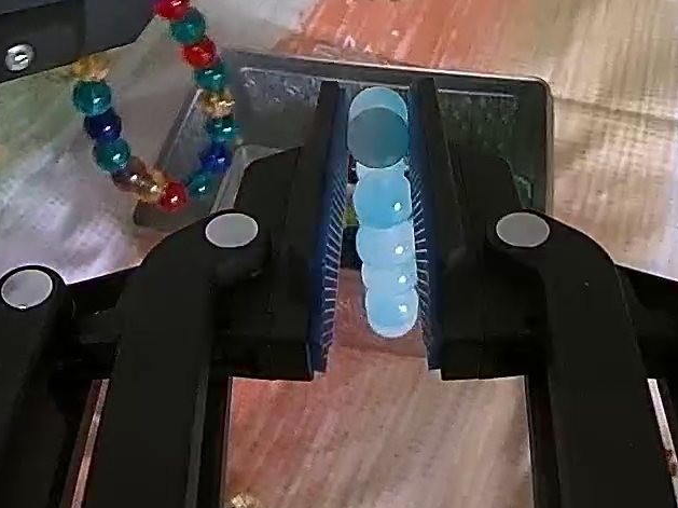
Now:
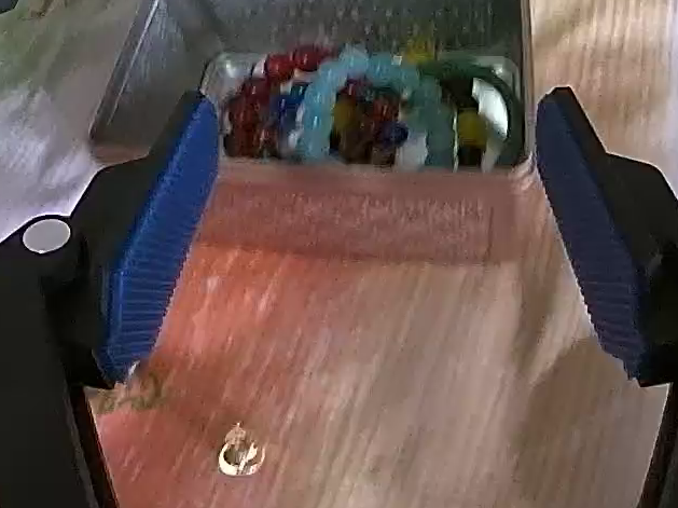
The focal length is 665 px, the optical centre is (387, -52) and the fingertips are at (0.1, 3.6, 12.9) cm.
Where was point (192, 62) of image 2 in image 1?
[223, 148]
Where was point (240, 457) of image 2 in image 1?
out of view
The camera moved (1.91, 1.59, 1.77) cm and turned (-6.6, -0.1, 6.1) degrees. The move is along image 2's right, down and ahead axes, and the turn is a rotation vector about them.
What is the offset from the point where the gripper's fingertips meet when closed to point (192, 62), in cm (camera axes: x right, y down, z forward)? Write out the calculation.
In image 1: (223, 148)
Lens distortion: large, but it has little effect on this depth
Without the rotation = (223, 148) rotated by (6.6, 0.1, -6.1) degrees = (246, 83)
Shift in x = 246 − 192 = 54 px
Pixels from centre = 246 − 387 = -141 px
Depth = (focal length × move right − pixels from centre × move ahead) ÷ shift = (665 × 1.91 − (-141) × 1.77) ÷ 54 = (1270.15 − (-249.57)) ÷ 54 = 1519.72 ÷ 54 = 28.1 cm
Right of the camera ≈ -8.6 cm
Down from the camera ≈ 5.0 cm
From the fingertips = (right, down, depth) − fingertips = (-8.6, 5.0, 28.1) − (0.1, 3.6, 12.9) = (-8.7, 1.4, 15.2) cm
Between the fingers? no
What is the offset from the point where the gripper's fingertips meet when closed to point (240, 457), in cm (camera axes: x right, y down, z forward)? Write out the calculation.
In image 1: out of view, so can't triangulate
Estimated depth ≈ 16.9 cm
Right of the camera ≈ -4.9 cm
Down from the camera ≈ 16.9 cm
From the fingertips = (right, down, depth) − fingertips = (-4.9, 16.9, 16.9) − (0.1, 3.6, 12.9) = (-5.0, 13.3, 4.0) cm
Between the fingers? no
